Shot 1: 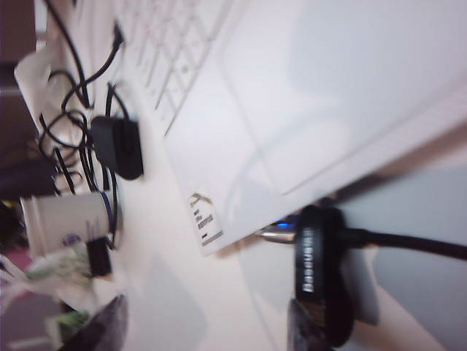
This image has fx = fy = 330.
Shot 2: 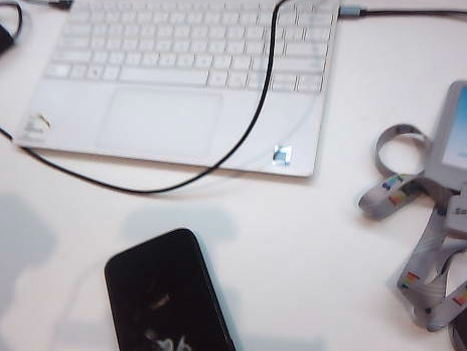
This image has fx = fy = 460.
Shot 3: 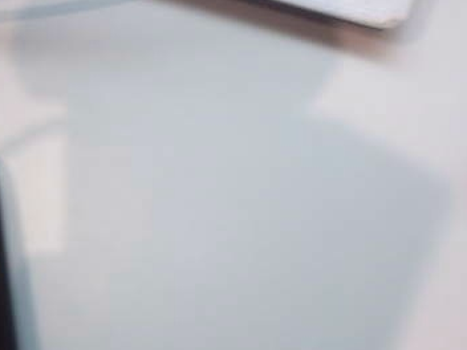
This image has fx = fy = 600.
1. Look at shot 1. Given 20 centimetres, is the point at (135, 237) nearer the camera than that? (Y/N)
N
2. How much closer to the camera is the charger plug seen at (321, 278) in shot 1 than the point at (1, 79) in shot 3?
6.0 centimetres
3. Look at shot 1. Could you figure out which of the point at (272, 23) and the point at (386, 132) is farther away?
The point at (272, 23)
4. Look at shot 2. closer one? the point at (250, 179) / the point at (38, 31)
The point at (250, 179)
